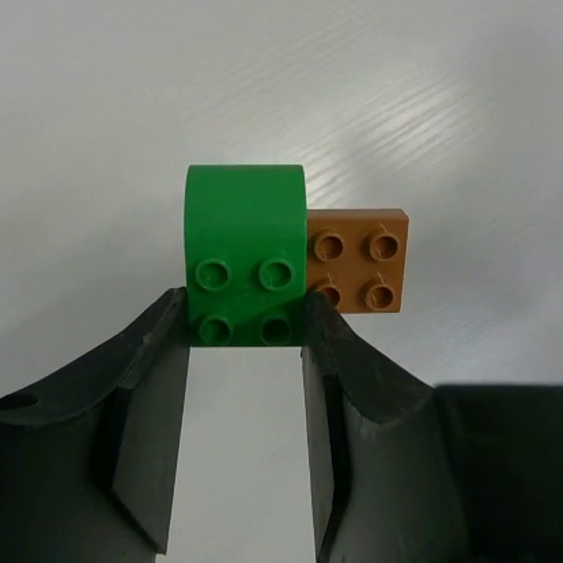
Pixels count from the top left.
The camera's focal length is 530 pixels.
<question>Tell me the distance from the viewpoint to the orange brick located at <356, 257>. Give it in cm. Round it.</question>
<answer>15 cm</answer>
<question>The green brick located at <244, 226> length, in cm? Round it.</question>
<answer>5 cm</answer>
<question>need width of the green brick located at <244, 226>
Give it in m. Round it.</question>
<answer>0.03 m</answer>
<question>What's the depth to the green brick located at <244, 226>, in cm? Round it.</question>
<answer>13 cm</answer>
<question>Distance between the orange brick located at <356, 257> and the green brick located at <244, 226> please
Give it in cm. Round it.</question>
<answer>4 cm</answer>
